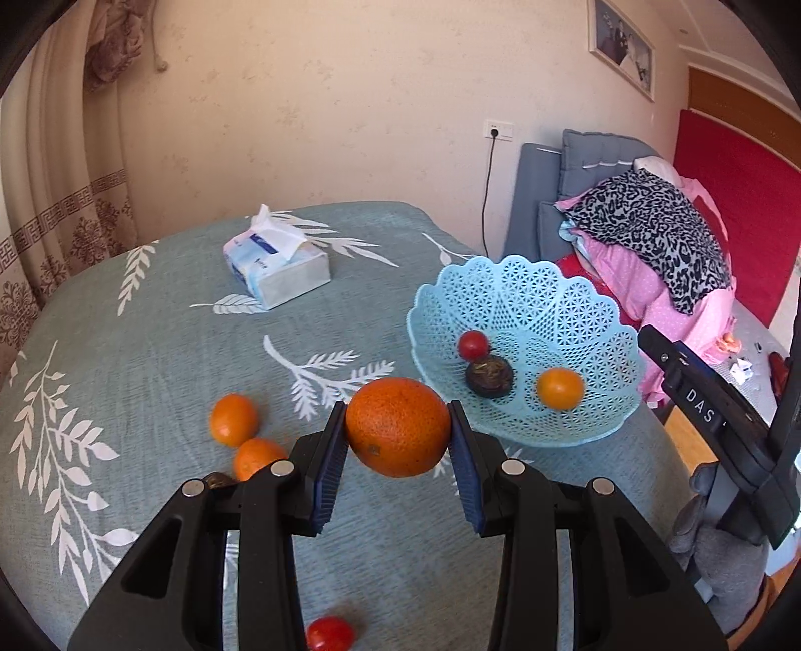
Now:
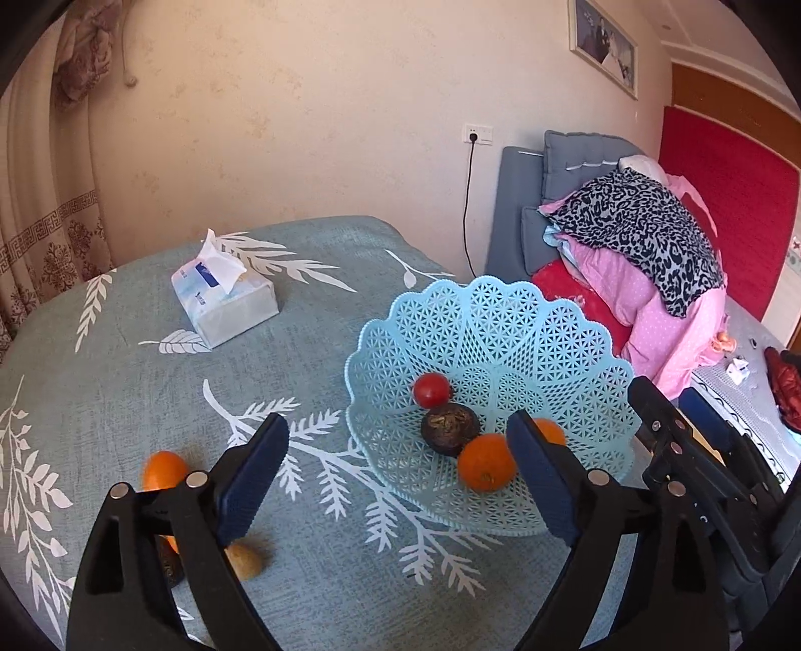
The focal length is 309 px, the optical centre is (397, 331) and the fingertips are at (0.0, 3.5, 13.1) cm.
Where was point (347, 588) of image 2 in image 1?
[408, 509]
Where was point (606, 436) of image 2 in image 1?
[617, 386]
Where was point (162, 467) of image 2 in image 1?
[232, 410]
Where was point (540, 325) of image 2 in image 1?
[559, 298]
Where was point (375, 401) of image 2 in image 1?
[428, 350]
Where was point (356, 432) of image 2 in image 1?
[422, 369]
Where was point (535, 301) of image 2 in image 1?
[555, 278]
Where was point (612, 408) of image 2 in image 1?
[620, 365]
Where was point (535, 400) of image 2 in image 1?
[556, 360]
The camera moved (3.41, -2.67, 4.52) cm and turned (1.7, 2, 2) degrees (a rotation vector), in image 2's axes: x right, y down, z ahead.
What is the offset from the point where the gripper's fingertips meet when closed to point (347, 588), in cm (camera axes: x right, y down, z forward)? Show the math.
Same point in image 1: (408, 509)
Lens distortion: too large to triangulate
Depth by eye ≈ 13.2 cm
Right of the camera ≈ -2.9 cm
Down from the camera ≈ 15.0 cm
Offset = (right, down, depth) - fingertips = (-2.9, 15.0, 13.2) - (0.0, 3.5, 13.1) = (-2.9, 11.5, 0.1) cm
Is that point where the fingertips would close? no
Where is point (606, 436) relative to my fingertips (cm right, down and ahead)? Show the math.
Same point in image 1: (617, 386)
Lens distortion: too large to triangulate
Depth by eye ≈ 17.6 cm
Right of the camera ≈ 15.1 cm
Down from the camera ≈ 7.6 cm
Offset = (right, down, depth) - fingertips = (15.1, 7.6, 17.6) - (0.0, 3.5, 13.1) = (15.1, 4.1, 4.5) cm
Is that point where the fingertips would close? no
